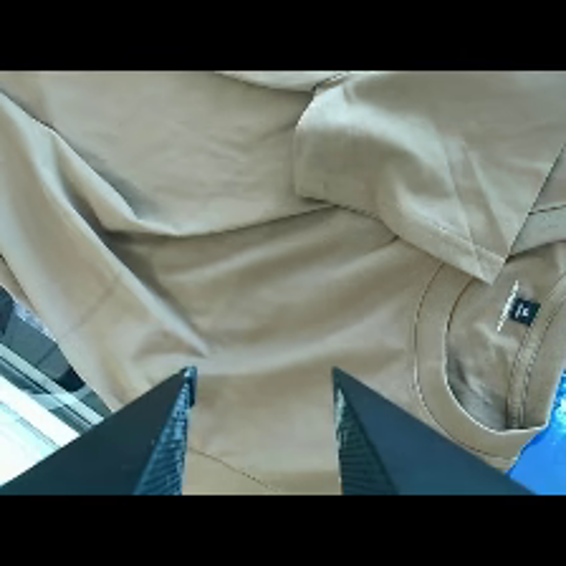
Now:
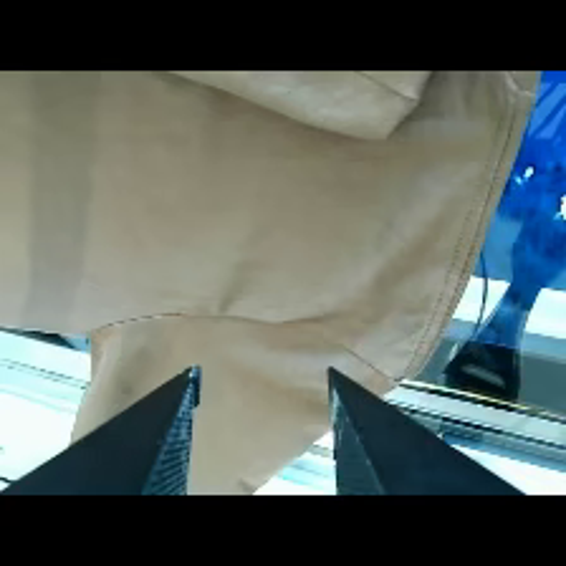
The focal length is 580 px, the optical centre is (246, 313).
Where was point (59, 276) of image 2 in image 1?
hidden
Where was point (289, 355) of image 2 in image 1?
out of view
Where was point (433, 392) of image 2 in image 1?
out of view
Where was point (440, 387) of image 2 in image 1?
out of view
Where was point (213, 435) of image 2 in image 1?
out of view
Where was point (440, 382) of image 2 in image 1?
out of view
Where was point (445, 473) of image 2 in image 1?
on the gripper
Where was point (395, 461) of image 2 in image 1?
on the gripper
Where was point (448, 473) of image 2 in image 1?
on the gripper
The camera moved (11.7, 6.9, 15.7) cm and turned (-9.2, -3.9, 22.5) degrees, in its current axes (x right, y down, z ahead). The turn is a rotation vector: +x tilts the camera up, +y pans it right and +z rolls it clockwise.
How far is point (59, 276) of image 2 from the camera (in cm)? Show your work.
In image 1: hidden, so can't triangulate
Depth by eye ~ 35.7 cm
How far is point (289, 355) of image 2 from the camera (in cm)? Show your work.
In image 1: out of view, so can't triangulate
Depth by eye ~ 32.8 cm
